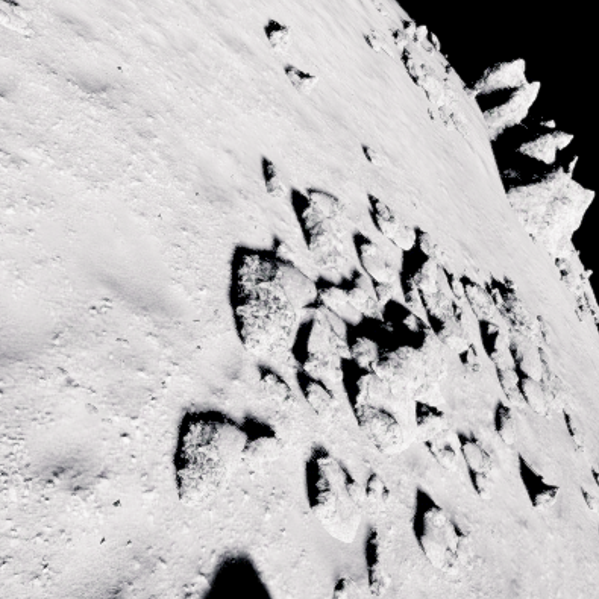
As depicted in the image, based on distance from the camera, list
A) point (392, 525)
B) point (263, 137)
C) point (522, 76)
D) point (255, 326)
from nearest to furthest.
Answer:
1. point (255, 326)
2. point (392, 525)
3. point (263, 137)
4. point (522, 76)

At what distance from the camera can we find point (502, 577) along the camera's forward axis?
340 inches

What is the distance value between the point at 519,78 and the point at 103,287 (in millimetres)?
28191

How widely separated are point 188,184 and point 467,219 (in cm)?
1203

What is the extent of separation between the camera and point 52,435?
378cm

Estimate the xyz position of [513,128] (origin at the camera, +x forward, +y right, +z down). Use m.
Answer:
(27.14, 10.62, -8.65)

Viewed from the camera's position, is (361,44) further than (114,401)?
Yes

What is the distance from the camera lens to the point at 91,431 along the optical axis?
160 inches

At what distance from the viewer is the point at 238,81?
9.41 m

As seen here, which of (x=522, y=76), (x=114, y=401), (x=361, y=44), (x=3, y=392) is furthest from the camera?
(x=522, y=76)

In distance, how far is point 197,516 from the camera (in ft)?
14.8

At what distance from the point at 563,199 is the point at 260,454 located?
2257cm

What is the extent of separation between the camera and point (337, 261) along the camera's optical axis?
338 inches

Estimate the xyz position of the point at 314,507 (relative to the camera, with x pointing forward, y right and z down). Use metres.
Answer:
(5.73, 0.15, 2.47)

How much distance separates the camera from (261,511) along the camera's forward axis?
516cm

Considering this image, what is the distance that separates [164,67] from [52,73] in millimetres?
2334

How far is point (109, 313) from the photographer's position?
189 inches

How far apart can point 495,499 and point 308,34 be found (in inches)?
470

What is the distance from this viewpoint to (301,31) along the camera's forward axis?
42.8 feet

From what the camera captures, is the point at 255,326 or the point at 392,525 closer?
the point at 255,326

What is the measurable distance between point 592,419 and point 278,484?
690 inches

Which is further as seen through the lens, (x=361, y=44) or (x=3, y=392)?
(x=361, y=44)

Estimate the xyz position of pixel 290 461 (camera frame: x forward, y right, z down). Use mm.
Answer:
(5856, -136, 1982)
